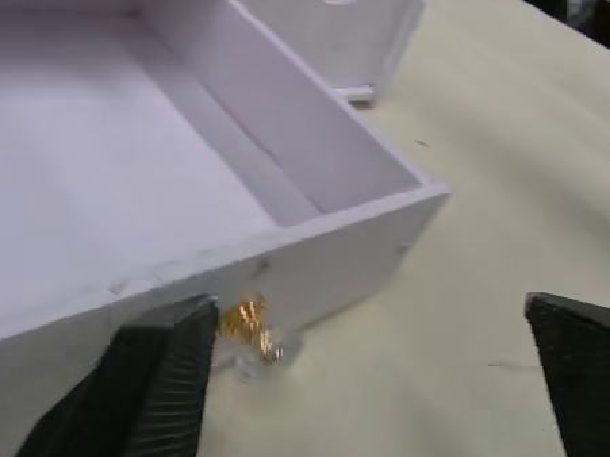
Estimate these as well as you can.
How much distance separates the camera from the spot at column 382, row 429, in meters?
About 0.155 m.
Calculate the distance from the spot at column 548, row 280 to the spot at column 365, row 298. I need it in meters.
About 0.103 m.
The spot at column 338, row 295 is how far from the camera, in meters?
About 0.169 m.
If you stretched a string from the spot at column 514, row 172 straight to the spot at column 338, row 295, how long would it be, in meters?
About 0.199 m.
